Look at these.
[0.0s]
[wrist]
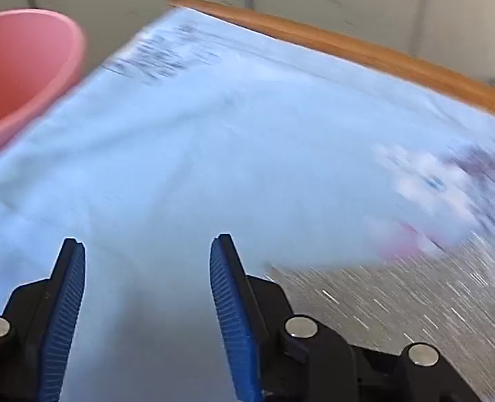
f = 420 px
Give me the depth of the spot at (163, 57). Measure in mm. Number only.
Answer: 319
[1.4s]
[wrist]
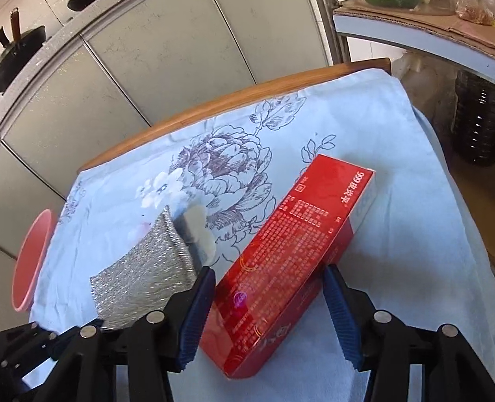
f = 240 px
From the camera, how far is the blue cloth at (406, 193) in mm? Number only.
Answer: 126
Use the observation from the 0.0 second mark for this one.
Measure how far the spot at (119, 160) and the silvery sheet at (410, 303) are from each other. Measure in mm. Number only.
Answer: 191
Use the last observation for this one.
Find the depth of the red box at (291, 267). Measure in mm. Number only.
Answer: 114
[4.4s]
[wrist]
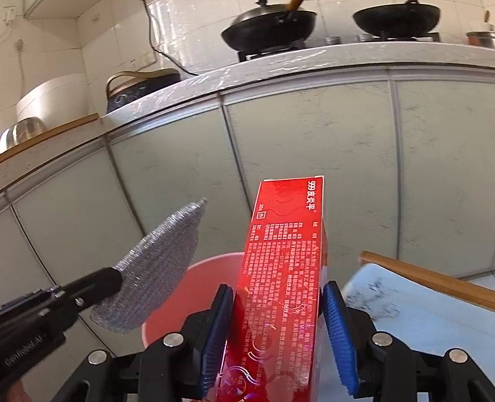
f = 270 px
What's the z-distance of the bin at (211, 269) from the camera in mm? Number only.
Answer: 420
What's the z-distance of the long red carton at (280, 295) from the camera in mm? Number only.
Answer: 112
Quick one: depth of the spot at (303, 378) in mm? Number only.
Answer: 84
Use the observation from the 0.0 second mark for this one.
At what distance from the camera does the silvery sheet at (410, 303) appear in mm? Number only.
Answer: 206
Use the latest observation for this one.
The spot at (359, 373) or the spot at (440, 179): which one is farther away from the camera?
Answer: spot at (440, 179)
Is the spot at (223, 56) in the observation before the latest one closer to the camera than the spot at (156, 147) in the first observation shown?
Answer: Nope
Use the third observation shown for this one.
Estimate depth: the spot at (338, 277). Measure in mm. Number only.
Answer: 756
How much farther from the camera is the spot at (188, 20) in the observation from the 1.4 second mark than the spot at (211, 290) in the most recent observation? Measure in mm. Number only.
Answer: 154
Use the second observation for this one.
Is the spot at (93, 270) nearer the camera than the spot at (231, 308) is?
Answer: Nope
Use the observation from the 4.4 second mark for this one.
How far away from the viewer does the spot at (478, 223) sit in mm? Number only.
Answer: 567
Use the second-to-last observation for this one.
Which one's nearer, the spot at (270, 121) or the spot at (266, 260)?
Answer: spot at (266, 260)
